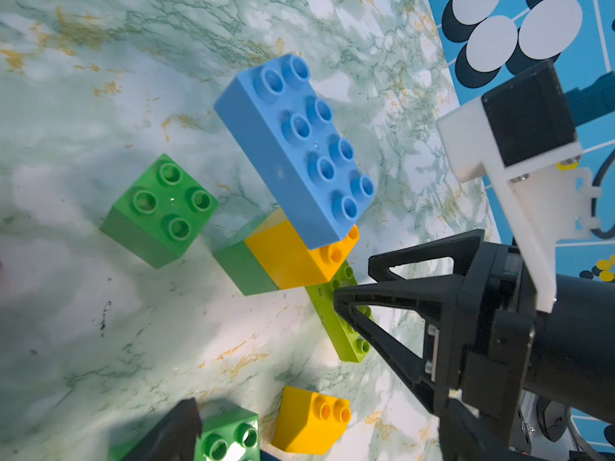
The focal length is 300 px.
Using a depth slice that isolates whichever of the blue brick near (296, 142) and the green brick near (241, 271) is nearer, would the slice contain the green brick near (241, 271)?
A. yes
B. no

B

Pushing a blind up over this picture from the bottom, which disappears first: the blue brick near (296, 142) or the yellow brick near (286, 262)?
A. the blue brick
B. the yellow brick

B

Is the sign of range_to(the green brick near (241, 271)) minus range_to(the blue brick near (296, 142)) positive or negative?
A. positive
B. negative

A

